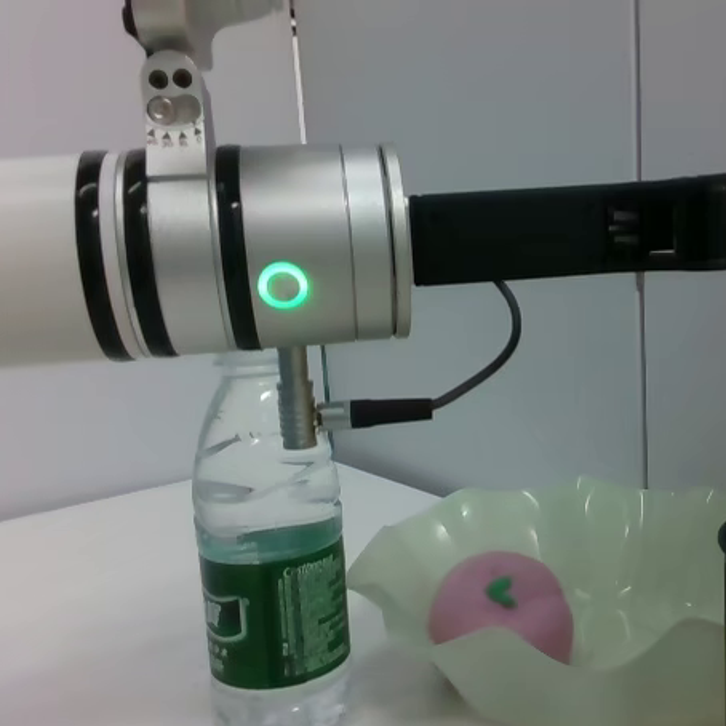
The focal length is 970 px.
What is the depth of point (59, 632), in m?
0.524
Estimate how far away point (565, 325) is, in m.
0.598
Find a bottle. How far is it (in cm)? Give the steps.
Position in the image: (266, 499)
Edge pixels: (201, 554), (341, 542)
Size in pixels = √((341 - 201)² + (554 - 542)²) = 141 px
Real size ≈ 5.5 cm
Depth = focal length · real size / size in pixels = 970 · 5.5 / 141 = 37.8 cm
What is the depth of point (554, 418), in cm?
62.1
